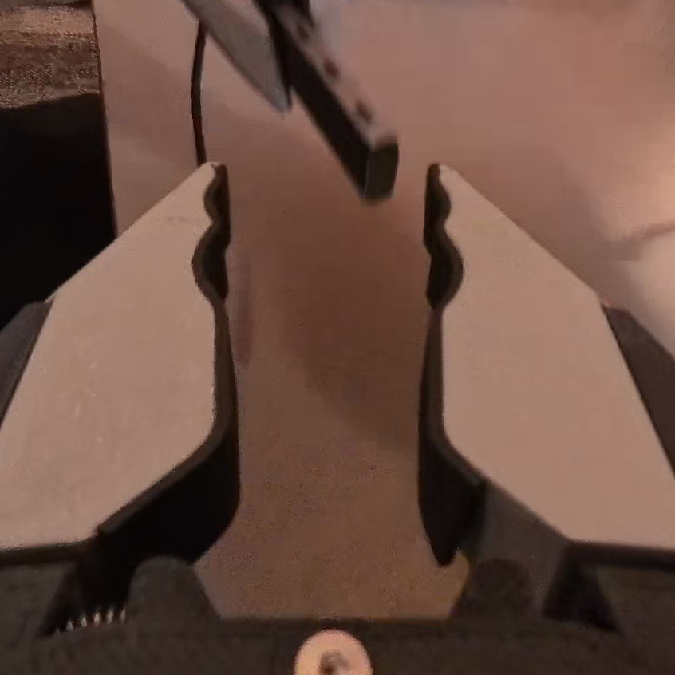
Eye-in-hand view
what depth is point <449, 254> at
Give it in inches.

4.1 in

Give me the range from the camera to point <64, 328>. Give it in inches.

3.5 in

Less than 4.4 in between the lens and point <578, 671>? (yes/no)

Yes

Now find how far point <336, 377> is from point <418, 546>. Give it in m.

0.091 m

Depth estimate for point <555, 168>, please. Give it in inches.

18.0 in

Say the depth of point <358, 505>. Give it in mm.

335 mm

